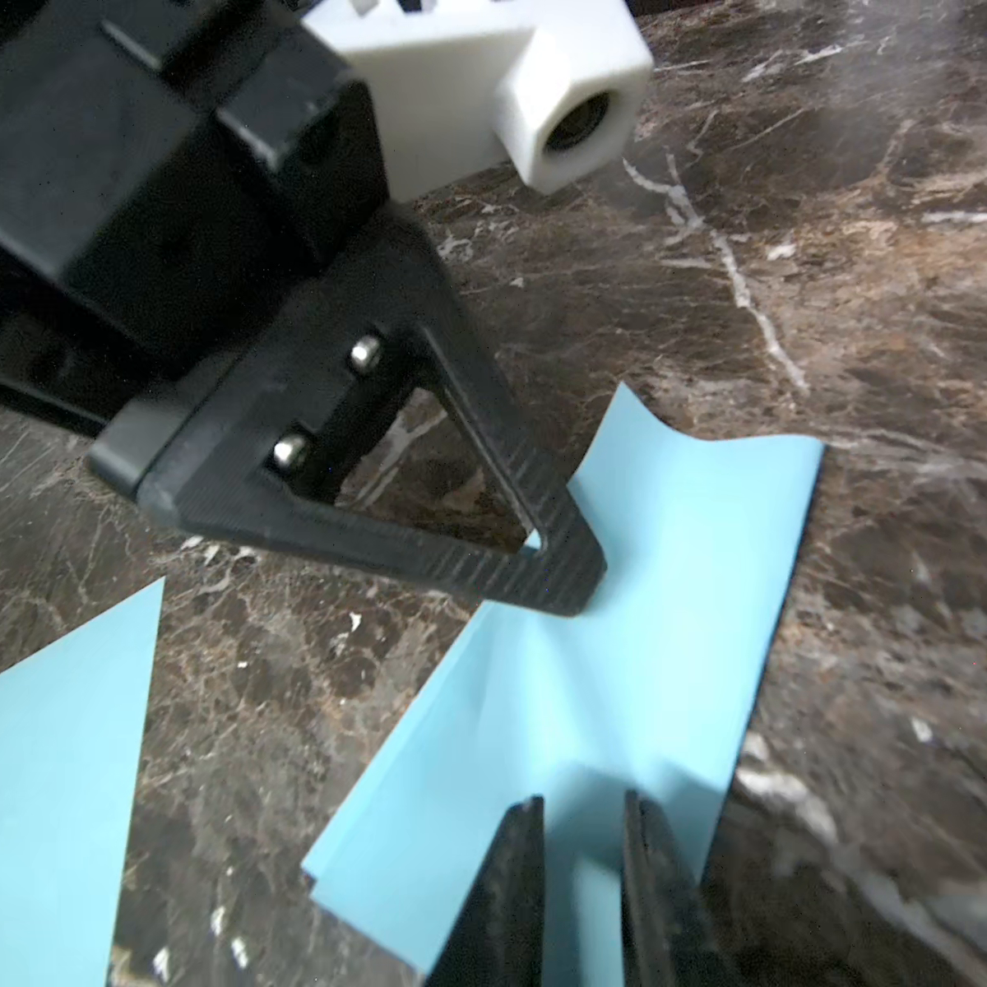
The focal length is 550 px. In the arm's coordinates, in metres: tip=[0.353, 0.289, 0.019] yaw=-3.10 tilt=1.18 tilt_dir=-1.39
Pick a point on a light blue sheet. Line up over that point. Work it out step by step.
Light blue sheet: pixel (586, 707)
Spot straight below the gripper: (593, 833)
Error right in the picture ≈ -0.001 m
Error up in the picture ≈ 0.021 m
Picture right, in the arm's axes = (cos(yaw), sin(yaw)) = (cos(-3.10), sin(-3.10)) = (-0.999, -0.042)
Picture up, in the arm's axes = (-sin(yaw), cos(yaw)) = (0.042, -0.999)
Move = error right × picture right + error up × picture up = -0.001 × (-0.999, -0.042) + 0.021 × (0.042, -0.999) = (0.002, -0.021) m
New position = tip + move = (0.353, 0.289) + (0.002, -0.021) = (0.355, 0.268) m
Distance to move = √(0.002² + (-0.021)²) = 0.021 m
Lined up already (within 0.02 m)? 0.021 ≥ 0.02, so no
